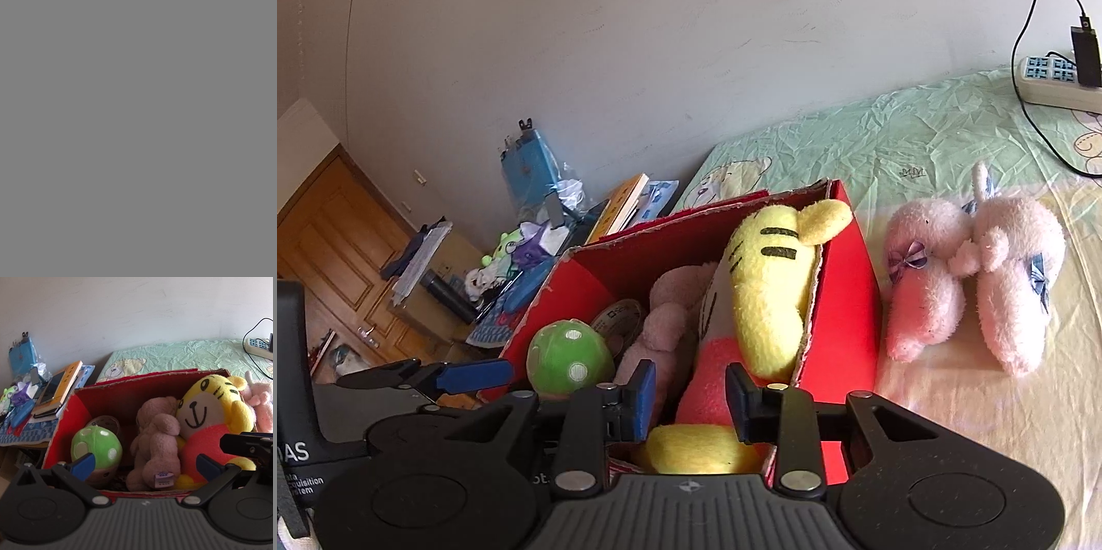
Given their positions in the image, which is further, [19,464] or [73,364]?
[19,464]

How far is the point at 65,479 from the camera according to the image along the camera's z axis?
0.075 metres

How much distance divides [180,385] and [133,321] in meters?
0.462

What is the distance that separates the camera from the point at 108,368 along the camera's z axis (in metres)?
0.588

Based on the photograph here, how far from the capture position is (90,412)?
34.6cm

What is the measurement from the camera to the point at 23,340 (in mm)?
619

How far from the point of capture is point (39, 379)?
67.5 cm

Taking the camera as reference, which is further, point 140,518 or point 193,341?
point 193,341

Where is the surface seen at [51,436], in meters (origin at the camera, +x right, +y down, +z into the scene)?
(-0.273, 0.071, 0.441)

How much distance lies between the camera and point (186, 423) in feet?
0.690

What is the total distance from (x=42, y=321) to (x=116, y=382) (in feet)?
2.168

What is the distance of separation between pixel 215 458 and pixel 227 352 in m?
0.502

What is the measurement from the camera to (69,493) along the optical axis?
6.1cm

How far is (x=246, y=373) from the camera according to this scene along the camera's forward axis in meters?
0.311

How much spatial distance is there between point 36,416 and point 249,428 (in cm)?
63.8

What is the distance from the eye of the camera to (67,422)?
0.263m

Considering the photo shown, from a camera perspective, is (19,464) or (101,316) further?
(19,464)

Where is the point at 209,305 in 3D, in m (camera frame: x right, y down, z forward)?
(0.280, -0.433, 0.459)

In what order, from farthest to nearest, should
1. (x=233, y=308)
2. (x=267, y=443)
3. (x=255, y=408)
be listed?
(x=233, y=308) → (x=255, y=408) → (x=267, y=443)

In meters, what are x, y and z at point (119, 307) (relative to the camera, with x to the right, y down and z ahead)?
(-0.078, -0.430, 0.529)

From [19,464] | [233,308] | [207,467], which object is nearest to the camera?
[207,467]

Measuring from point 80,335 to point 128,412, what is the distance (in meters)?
0.541

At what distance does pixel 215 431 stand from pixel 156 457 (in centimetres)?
7.8
